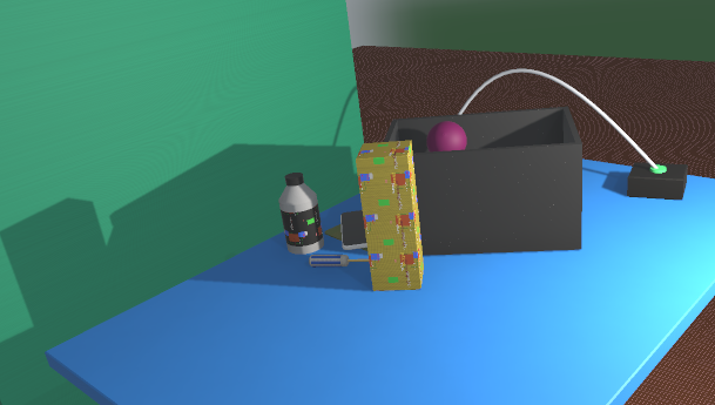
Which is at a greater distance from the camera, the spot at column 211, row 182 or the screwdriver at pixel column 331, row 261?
spot at column 211, row 182
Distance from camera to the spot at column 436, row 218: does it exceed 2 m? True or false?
False.
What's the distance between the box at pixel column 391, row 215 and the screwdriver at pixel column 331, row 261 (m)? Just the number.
0.176
